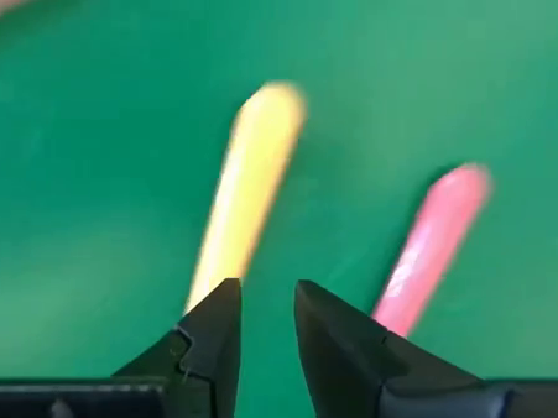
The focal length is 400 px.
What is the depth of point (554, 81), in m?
0.167
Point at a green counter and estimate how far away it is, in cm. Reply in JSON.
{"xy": [19, 186], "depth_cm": 15.6}
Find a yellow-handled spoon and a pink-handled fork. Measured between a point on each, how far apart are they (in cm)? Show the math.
Yellow-handled spoon: at (245, 186), depth ≈ 16.4 cm
Pink-handled fork: at (433, 241), depth ≈ 17.4 cm
Gap in the image plane ≈ 8.6 cm
Depth gap = 17.4 − 16.4 = 1.0 cm
Straight-line distance = √(gap in the image plane² + depth gap²) = √(8.6² + 1.0²) = 8.7 cm
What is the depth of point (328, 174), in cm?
16.8
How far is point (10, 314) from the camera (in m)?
0.169
